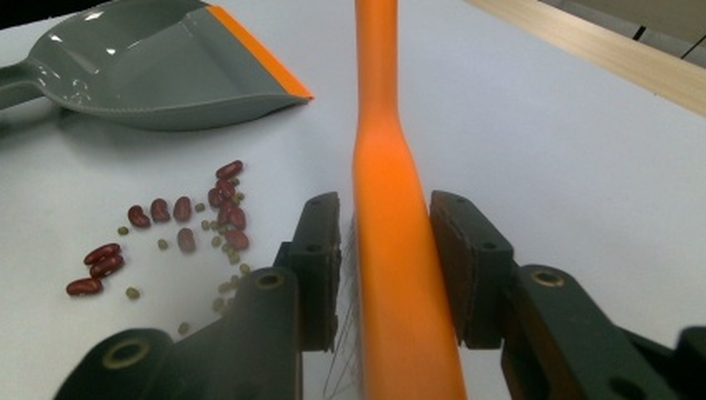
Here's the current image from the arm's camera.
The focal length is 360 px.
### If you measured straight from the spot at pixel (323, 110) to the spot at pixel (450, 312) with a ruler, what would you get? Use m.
about 0.190 m

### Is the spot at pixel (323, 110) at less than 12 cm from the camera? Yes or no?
no

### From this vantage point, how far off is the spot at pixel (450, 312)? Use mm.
about 79 mm

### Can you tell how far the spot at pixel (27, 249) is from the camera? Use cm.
about 18.5 cm

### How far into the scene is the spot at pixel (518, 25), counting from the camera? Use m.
about 0.343 m

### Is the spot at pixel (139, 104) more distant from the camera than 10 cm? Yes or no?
yes

